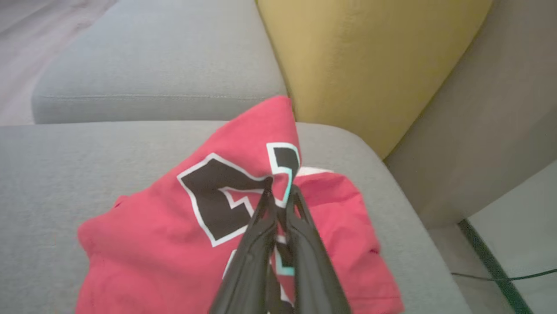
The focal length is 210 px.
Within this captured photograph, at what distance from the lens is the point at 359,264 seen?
0.183m

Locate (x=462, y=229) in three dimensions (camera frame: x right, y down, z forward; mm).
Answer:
(627, 187, 711)

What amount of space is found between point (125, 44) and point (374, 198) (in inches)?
24.57

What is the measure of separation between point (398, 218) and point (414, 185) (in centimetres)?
39.7

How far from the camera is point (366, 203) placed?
0.947 ft

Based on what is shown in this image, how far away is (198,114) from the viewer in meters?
0.454

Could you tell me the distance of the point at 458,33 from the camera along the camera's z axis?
378mm

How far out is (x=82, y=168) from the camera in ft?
0.799

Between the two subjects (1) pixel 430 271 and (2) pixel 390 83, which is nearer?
(1) pixel 430 271

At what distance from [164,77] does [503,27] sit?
664 millimetres

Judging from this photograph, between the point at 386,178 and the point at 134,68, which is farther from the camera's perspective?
the point at 134,68

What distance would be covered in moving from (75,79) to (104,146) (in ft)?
0.882

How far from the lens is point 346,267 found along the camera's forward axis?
0.179 metres

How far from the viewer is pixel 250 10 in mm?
819

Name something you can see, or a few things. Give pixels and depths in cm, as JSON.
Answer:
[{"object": "fat yellow cushion", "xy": [361, 56], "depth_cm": 39.0}]

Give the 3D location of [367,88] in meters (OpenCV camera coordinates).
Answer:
(0.183, -0.178, 0.441)

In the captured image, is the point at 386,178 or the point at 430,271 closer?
the point at 430,271

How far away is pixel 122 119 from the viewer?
0.426 metres
